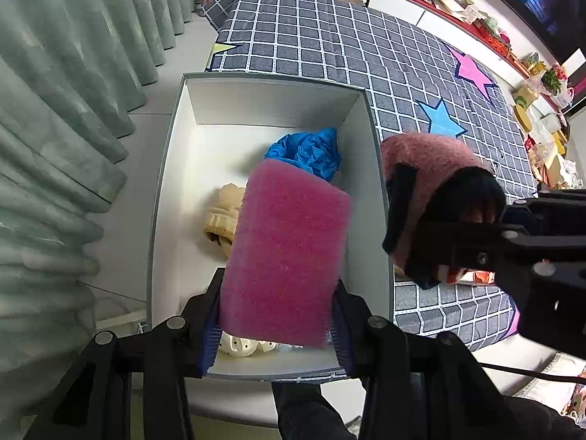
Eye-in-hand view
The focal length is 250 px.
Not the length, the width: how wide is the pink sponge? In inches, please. approximately 1.7 in
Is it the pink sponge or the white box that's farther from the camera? the white box
